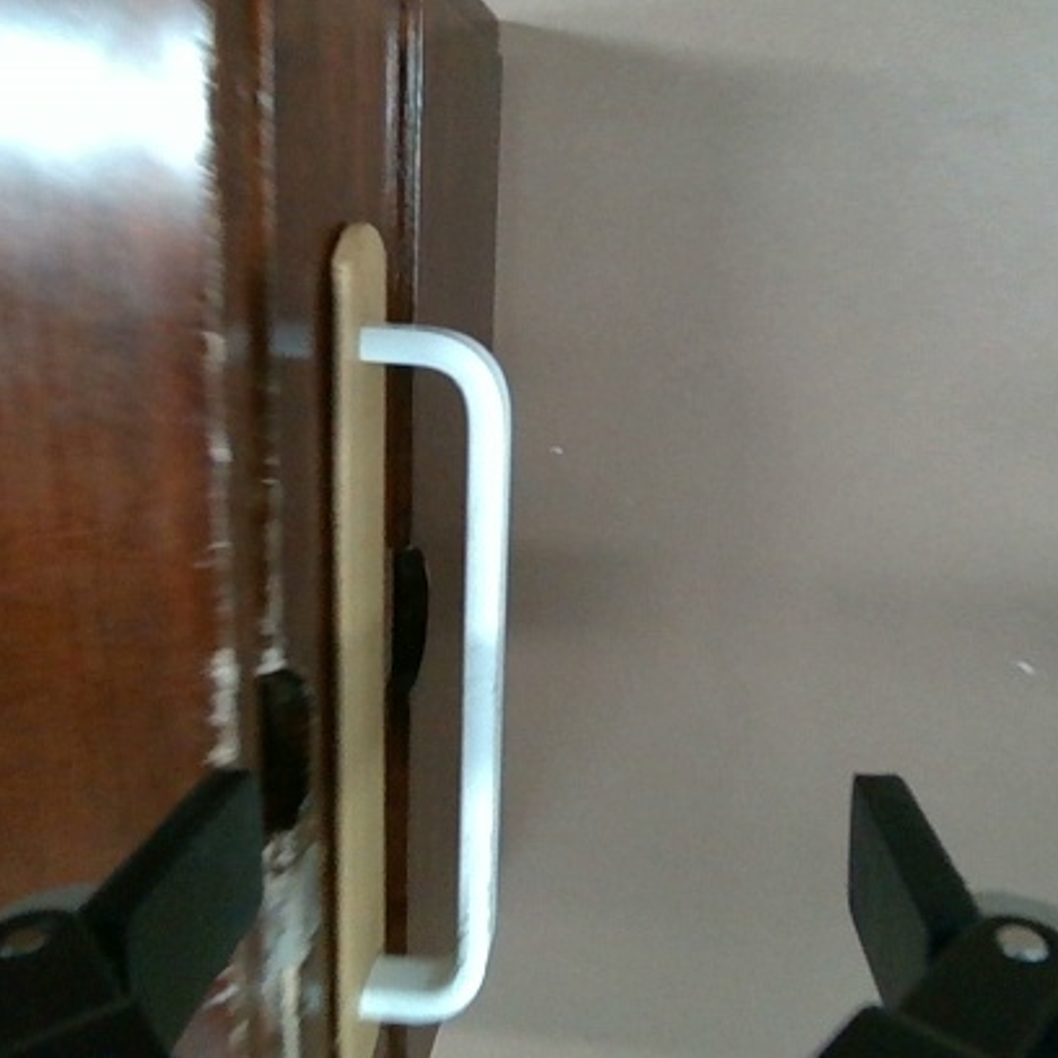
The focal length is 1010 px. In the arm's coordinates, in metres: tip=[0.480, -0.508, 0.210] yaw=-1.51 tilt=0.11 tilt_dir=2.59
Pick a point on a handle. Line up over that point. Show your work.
Handle: pixel (475, 670)
Going straight down, the gripper lands at: (627, 508)
Offset right in the picture ~ -0.025 m
Offset up in the picture ~ 0.003 m
Picture right, in the arm's axes = (cos(yaw), sin(yaw)) = (cos(-1.51), sin(-1.51)) = (0.061, -0.998)
Picture up, in the arm's axes = (-sin(yaw), cos(yaw)) = (0.998, 0.061)
Move = offset right * picture right + offset up * picture up = -0.025 * (0.061, -0.998) + 0.003 * (0.998, 0.061) = (0.001, 0.025) m
New position = tip + move = (0.480, -0.508) + (0.001, 0.025) = (0.481, -0.483) m
Distance to move = sqrt(0.001**2 + 0.025**2) = 0.025 m
Lined up before moving (within 0.02 m)? 0.025 >= 0.02, so no
